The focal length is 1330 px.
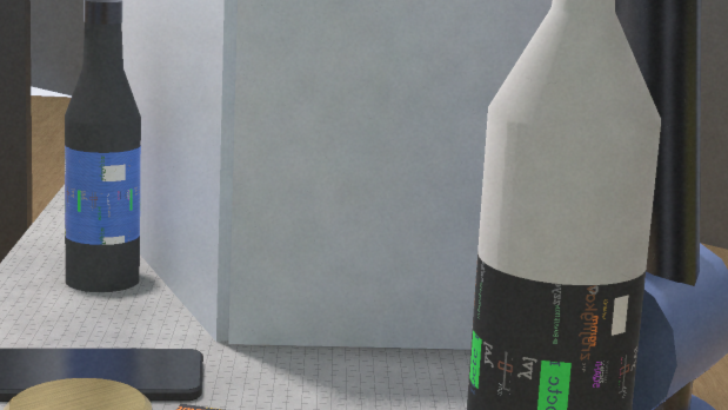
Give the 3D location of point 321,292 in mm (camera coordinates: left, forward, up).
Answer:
(31, 970, -63)

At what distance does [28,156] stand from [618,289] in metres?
1.711

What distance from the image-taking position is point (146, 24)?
3.667ft

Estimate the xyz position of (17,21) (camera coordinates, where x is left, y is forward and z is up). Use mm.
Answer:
(557, 2153, 294)

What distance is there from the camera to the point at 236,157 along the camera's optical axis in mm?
941

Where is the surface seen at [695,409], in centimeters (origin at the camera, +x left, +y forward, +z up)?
(-20.4, 81.7, -12.5)

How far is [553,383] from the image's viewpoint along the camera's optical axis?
2.196 feet

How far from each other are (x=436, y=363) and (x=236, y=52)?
26.4cm

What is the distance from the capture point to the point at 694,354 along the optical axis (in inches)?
29.50

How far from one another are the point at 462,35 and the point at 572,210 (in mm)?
307

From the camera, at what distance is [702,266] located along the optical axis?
31.01 inches

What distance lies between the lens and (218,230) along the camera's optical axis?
967 millimetres

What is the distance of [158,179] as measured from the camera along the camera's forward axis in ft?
3.648

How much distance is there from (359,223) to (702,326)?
0.936 feet

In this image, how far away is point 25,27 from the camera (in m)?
2.157

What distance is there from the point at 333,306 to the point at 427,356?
78 mm

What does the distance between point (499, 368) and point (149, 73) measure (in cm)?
53.6

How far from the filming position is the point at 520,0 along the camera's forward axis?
922 millimetres
